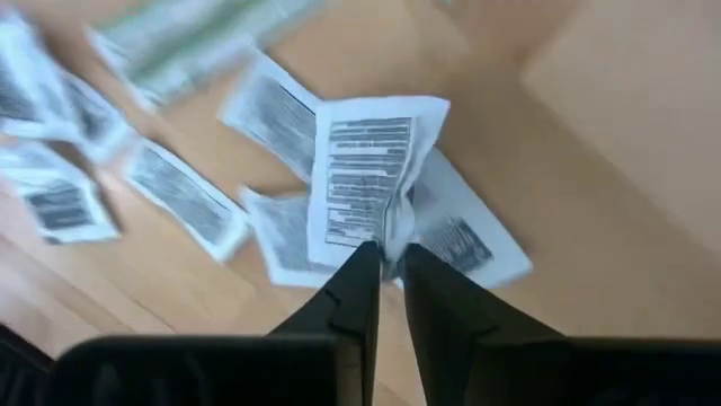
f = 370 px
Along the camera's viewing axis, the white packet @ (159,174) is 16 centimetres out.
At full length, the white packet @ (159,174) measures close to 6 centimetres.
